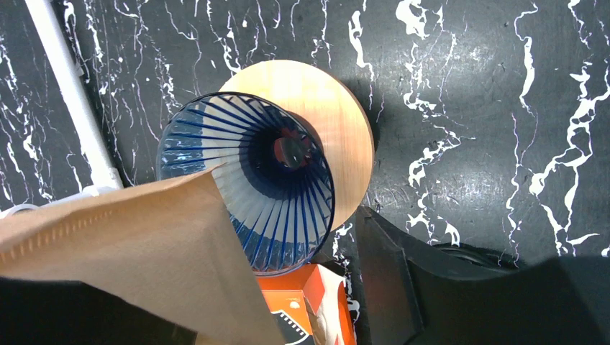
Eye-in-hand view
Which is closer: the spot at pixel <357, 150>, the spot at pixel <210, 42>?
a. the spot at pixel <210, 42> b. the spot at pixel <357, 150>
b.

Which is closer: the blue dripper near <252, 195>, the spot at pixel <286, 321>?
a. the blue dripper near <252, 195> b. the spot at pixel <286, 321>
a.

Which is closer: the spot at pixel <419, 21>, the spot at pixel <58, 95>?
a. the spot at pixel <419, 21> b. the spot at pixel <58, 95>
a.

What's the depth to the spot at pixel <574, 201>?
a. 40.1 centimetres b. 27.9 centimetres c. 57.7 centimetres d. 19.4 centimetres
b.

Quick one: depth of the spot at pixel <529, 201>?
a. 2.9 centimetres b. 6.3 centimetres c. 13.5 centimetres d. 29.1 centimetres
d.

